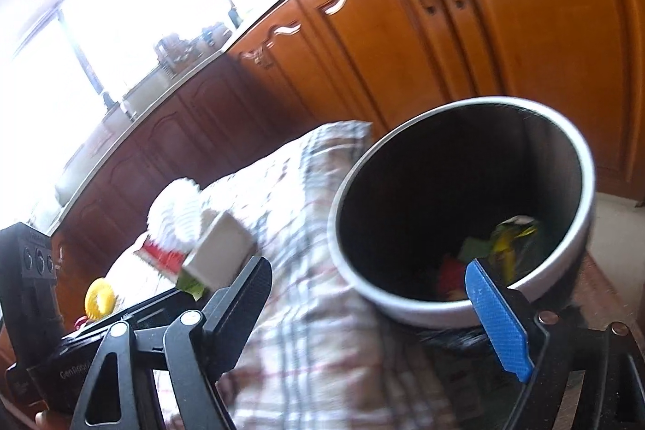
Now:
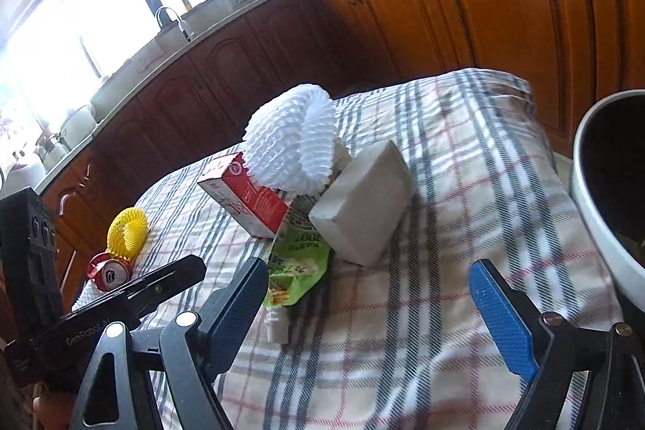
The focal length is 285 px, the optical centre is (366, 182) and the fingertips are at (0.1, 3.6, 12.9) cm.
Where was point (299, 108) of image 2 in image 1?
[173, 198]
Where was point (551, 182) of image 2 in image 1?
[318, 220]
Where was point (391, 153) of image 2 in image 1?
[227, 218]
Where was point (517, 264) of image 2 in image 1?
[289, 280]
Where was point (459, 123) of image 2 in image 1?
[288, 183]
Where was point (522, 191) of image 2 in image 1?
[299, 230]
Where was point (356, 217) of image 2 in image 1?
[205, 262]
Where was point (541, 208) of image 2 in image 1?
[306, 240]
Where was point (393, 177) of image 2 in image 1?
[231, 234]
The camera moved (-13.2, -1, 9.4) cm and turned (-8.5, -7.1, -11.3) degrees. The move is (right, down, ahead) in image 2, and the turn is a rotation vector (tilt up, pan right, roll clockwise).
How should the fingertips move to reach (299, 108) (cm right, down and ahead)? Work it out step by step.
Same point in image 1: (173, 198)
Lens distortion: too large to triangulate
Estimated depth ~ 19.0 cm
Right of the camera ~ -4.6 cm
Down from the camera ~ -5.1 cm
From the fingertips = (right, down, depth) - fingertips = (-4.6, -5.1, 19.0) - (0.1, 3.6, 12.9) = (-4.7, -8.7, 6.1) cm
Would closing now pinch that exact spot? no
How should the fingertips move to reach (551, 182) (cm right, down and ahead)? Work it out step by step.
Same point in image 1: (318, 220)
Lens distortion: too large to triangulate
Estimated depth ~ 15.5 cm
Right of the camera ~ 11.8 cm
Down from the camera ~ 0.0 cm
From the fingertips = (right, down, depth) - fingertips = (11.8, 0.0, 15.5) - (0.1, 3.6, 12.9) = (11.7, -3.6, 2.6) cm
Would closing now pinch that exact spot? no
